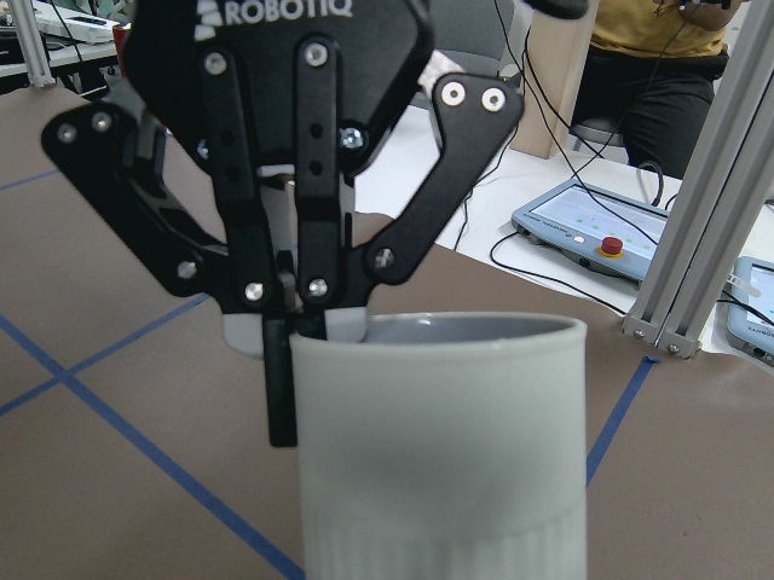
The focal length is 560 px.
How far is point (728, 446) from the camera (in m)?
0.45
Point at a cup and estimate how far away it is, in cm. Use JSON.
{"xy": [442, 423], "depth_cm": 13.1}
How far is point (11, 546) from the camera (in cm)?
35.8
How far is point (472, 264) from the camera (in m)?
0.66
